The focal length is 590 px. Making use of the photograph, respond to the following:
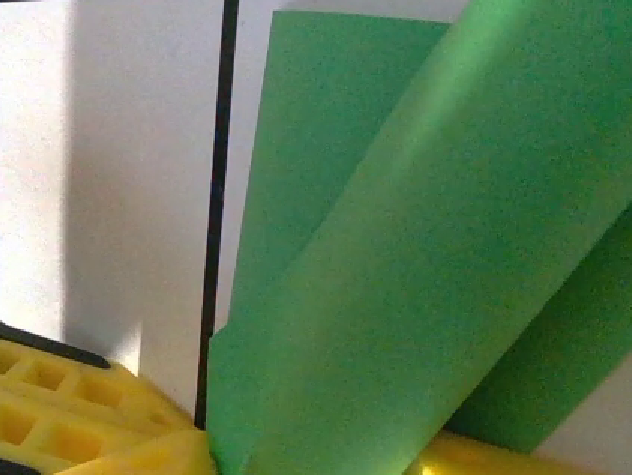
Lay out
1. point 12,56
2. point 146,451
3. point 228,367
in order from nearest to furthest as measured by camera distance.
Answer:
1. point 146,451
2. point 228,367
3. point 12,56

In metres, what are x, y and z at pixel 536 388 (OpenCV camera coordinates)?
(0.029, 0.020, 0.079)

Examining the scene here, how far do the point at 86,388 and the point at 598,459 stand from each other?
10.0cm

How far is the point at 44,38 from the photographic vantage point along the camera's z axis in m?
0.15

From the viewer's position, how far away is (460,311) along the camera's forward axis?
2.54 inches

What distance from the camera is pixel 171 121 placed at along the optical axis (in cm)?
12.1

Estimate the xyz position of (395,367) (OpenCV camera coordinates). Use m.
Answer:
(0.009, 0.015, 0.069)

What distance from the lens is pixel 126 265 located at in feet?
0.45

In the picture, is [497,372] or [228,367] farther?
[228,367]

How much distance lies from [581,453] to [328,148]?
0.05 m

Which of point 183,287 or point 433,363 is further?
point 183,287

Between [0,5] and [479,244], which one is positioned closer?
[479,244]

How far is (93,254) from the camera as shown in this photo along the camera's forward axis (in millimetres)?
146

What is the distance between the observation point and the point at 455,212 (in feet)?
0.20

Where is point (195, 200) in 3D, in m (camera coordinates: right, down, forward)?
(-0.024, -0.007, 0.119)

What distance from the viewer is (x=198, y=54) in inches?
4.49

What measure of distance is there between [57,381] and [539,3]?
0.12 metres

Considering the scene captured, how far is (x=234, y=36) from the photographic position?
108mm

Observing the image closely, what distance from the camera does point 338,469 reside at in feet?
0.25

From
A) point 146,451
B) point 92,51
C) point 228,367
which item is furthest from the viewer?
point 92,51

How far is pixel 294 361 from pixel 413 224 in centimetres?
2.6

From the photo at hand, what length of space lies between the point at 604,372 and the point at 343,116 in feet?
0.16
